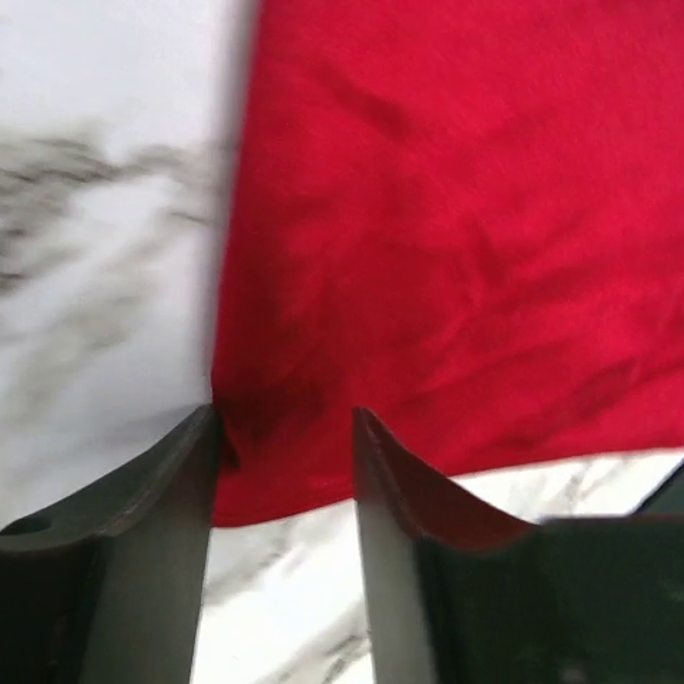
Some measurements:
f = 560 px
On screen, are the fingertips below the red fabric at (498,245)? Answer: yes
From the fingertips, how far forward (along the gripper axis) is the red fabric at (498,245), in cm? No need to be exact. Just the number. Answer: 5
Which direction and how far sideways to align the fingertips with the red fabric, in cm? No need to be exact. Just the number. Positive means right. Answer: 6
